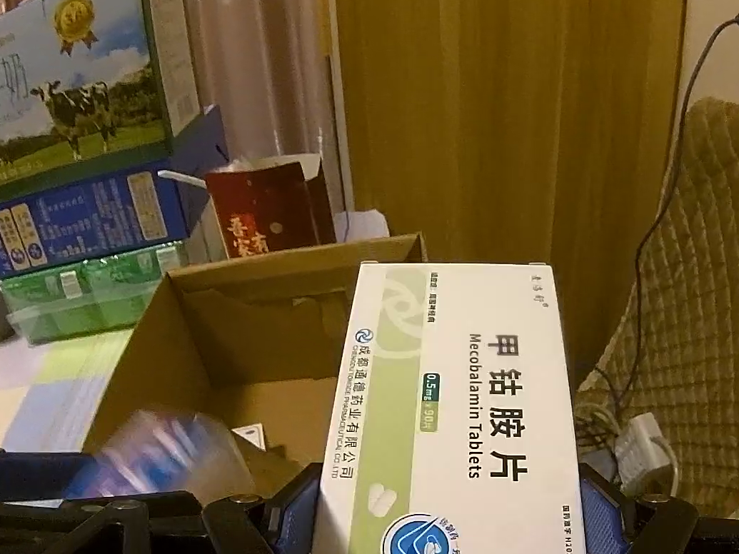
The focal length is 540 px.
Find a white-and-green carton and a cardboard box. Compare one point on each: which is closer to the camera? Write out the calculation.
White-and-green carton: at (451, 491), depth ≈ 12.6 cm
Cardboard box: at (75, 85), depth ≈ 36.5 cm
Compare the depths: 12.6 < 36.5
Closer to the camera: white-and-green carton
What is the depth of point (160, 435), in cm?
16.1
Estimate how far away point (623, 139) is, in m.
0.748
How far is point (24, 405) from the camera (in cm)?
44.9
